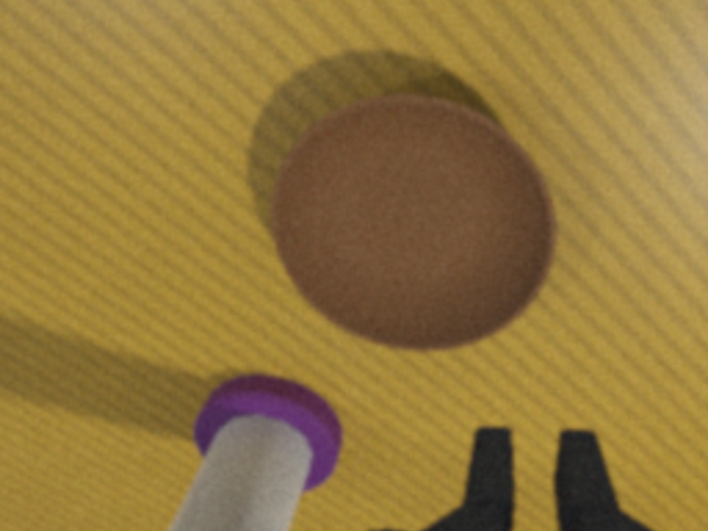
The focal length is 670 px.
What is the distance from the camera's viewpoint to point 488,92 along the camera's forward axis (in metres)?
0.303

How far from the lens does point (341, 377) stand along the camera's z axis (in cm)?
40.7

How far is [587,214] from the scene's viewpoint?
32.1 cm

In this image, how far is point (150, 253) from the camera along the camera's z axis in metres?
0.387

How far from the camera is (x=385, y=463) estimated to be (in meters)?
0.438
